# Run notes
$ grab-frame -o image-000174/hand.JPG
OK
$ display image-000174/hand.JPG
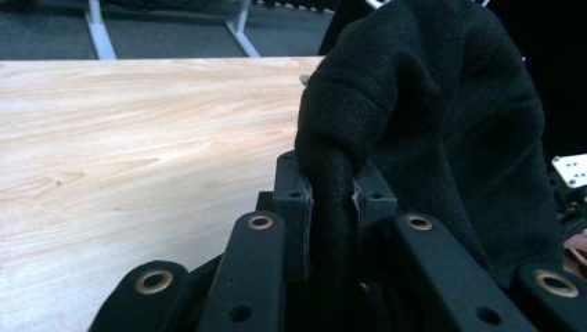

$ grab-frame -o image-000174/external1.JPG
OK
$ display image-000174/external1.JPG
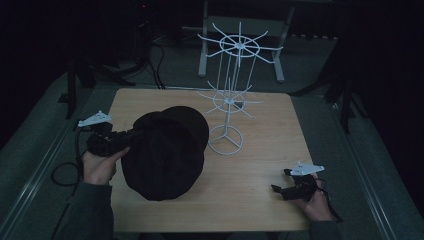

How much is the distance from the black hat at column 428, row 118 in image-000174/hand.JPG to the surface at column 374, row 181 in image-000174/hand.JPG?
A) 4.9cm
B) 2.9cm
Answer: A)
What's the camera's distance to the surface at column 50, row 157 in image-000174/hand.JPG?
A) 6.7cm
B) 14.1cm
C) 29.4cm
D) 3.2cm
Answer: C)
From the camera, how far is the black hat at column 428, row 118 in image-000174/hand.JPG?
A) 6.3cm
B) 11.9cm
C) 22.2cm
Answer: B)
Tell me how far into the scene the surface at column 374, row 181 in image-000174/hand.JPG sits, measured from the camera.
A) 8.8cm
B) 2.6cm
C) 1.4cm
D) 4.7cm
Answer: A)
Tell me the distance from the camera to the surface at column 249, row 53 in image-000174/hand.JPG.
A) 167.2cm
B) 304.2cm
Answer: A)
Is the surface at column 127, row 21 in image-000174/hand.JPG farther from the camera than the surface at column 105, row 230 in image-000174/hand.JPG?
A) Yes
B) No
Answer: A)
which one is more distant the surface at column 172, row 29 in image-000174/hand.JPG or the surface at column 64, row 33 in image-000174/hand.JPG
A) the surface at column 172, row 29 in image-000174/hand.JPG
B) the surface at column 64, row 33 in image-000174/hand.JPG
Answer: A)
